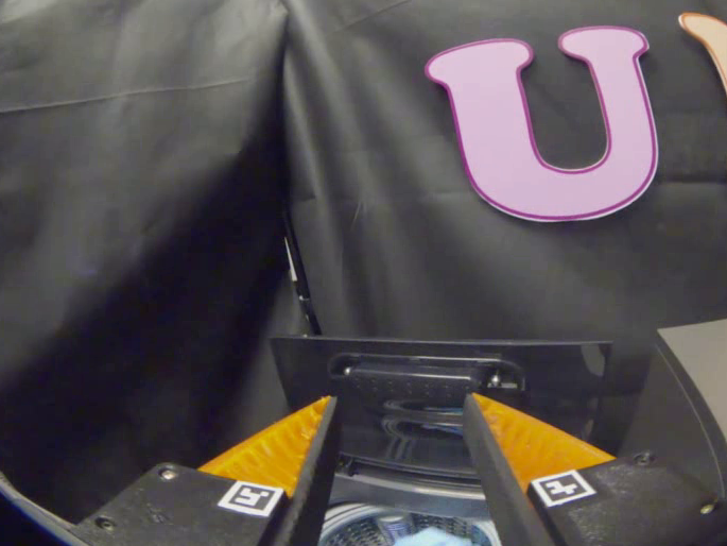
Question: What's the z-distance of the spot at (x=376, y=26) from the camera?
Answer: Estimated at 42cm.

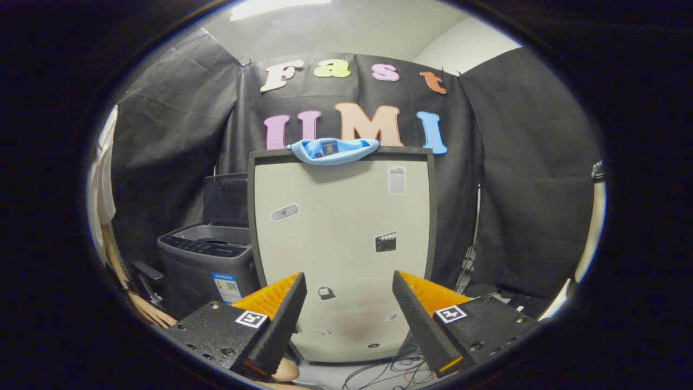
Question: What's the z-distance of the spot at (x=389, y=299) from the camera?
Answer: Estimated at 34cm.

